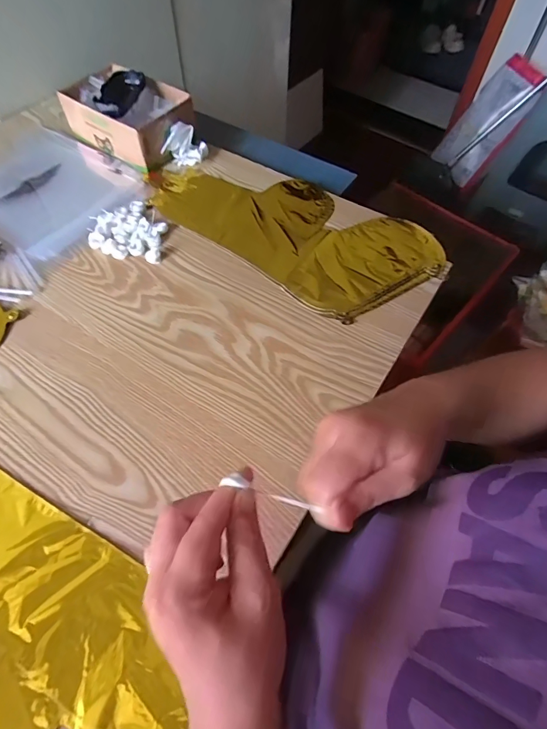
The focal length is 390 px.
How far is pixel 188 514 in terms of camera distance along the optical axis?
22.6cm

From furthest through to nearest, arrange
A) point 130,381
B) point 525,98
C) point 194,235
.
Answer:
point 525,98 > point 194,235 > point 130,381

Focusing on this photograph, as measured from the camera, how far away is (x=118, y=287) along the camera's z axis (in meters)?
0.509

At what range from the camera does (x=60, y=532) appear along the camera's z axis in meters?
0.352

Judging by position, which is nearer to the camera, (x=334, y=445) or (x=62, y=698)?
(x=334, y=445)

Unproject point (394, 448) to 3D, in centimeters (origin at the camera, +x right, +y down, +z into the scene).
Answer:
(7.2, 5.0, 23.2)

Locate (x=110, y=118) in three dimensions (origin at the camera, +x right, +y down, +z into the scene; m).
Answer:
(-0.244, -0.368, 0.583)

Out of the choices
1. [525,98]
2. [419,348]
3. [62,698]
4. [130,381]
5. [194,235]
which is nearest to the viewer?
[62,698]

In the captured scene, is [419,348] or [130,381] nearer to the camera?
[130,381]

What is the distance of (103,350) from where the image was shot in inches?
18.00

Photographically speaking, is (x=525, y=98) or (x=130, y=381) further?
(x=525, y=98)

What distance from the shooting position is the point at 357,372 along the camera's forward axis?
17.48 inches

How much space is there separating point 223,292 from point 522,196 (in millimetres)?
1860

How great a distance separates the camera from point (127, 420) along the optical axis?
0.411 m

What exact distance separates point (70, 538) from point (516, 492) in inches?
14.02

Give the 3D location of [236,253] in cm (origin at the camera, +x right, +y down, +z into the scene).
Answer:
(-5.2, -15.5, 54.6)

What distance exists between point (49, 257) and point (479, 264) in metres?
0.848

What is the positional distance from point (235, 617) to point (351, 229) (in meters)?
0.509

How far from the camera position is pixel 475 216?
70.42 inches

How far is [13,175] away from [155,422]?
50.6cm

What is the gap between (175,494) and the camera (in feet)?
1.218

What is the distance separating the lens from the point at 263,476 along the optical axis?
1.253 ft

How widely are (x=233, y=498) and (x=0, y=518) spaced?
0.274m
